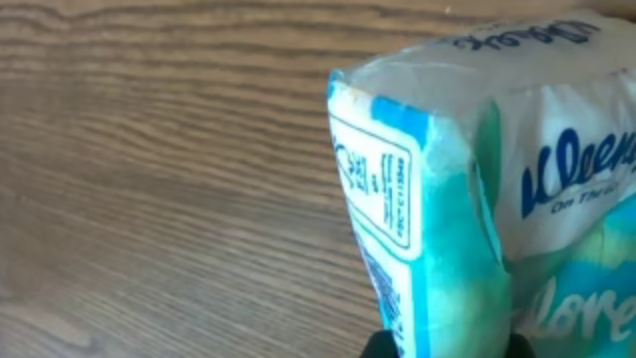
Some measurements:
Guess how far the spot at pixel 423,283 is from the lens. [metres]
approximately 0.068 metres

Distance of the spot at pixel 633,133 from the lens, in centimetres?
approximately 8.0 centimetres

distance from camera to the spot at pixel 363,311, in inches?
approximately 7.3 inches

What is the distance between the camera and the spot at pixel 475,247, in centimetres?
approximately 6.6 centimetres

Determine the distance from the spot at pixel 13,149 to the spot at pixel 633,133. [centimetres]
approximately 32.4 centimetres

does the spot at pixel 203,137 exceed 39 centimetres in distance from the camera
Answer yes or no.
no

